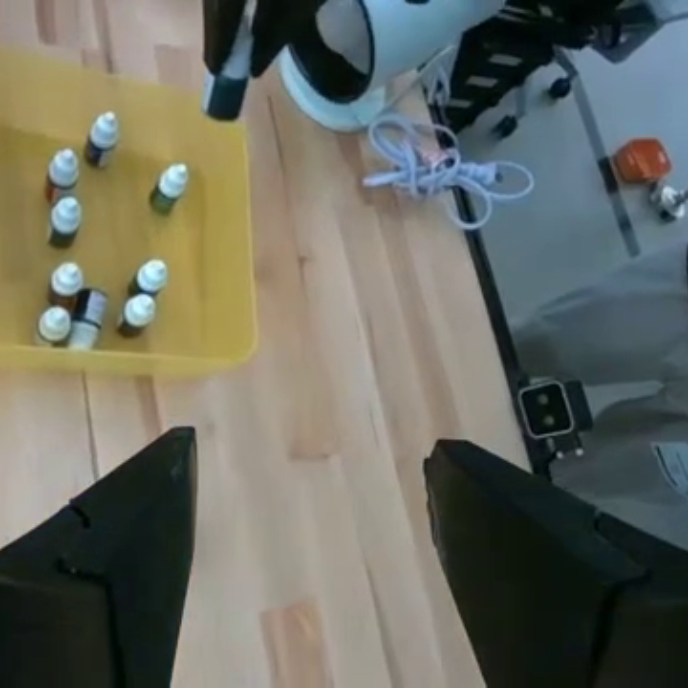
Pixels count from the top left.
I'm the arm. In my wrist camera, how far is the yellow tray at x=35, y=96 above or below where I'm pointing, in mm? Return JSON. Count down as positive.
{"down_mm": -74}
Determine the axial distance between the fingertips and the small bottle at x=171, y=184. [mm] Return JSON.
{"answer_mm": 334}
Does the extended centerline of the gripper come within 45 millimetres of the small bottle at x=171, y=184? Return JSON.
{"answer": false}
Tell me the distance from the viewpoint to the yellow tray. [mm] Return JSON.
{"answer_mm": 401}
